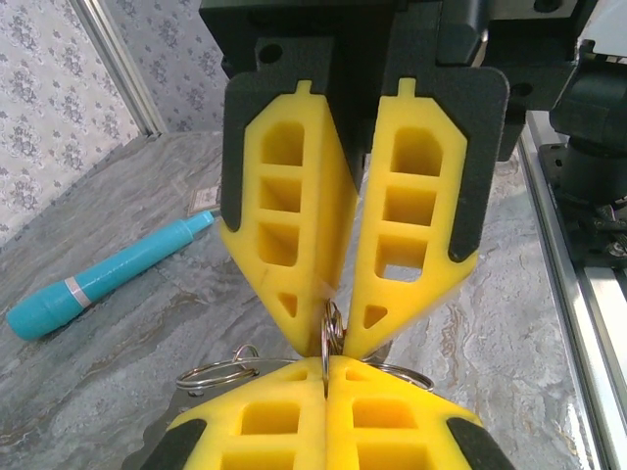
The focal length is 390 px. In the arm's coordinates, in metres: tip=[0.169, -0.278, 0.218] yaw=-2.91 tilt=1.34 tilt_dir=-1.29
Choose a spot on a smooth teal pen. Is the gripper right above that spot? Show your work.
Smooth teal pen: at (53, 305)
Spot straight below the gripper: below the image
Gap right in the image: about -0.317 m
Gap up in the image: about 0.206 m
Image right, in the arm's axes = (cos(yaw), sin(yaw)) = (cos(-2.91), sin(-2.91)) = (-0.973, -0.230)
Image up, in the arm's axes = (-sin(yaw), cos(yaw)) = (0.230, -0.973)
Move = gap right * image right + gap up * image up = -0.317 * (-0.973, -0.230) + 0.206 * (0.230, -0.973) = (0.356, -0.128) m
Goal = tip + move = (0.169, -0.278) + (0.356, -0.128) = (0.525, -0.406) m
Length of the move = sqrt(0.356^2 + (-0.128)^2) = 0.378 m
Lined up (within 0.02 m)? 0.378 >= 0.02, so no
